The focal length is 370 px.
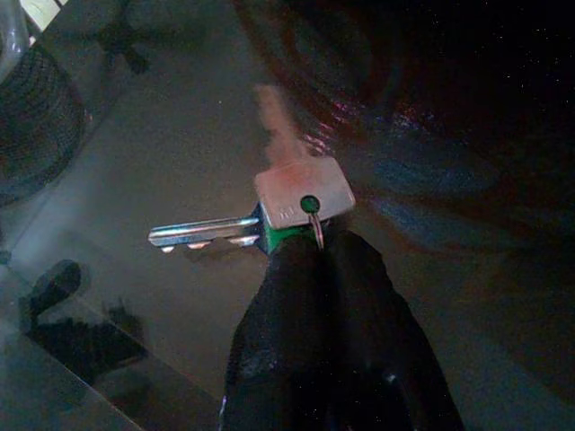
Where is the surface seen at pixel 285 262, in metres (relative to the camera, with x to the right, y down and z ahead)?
(0.000, 0.011, 0.079)

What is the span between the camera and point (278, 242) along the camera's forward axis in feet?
0.312

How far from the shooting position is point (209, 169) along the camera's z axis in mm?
195

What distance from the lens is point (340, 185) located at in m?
0.111

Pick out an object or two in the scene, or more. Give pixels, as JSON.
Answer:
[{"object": "green tag", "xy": [282, 235]}]

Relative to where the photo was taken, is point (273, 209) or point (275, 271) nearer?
point (275, 271)

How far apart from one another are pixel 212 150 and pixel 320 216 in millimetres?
113

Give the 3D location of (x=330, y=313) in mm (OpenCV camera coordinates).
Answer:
(8, 19, 69)

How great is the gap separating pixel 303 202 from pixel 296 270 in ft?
0.110

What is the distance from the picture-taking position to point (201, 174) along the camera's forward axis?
196 mm

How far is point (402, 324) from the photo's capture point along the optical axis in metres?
0.064

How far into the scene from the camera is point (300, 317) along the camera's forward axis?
6.4 centimetres

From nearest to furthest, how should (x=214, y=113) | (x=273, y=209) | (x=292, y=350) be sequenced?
(x=292, y=350) → (x=273, y=209) → (x=214, y=113)

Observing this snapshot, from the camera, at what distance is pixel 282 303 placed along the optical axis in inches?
2.61

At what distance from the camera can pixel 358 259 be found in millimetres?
78

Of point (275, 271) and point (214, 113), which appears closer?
point (275, 271)

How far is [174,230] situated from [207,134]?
0.076 m

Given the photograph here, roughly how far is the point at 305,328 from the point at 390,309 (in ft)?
0.053
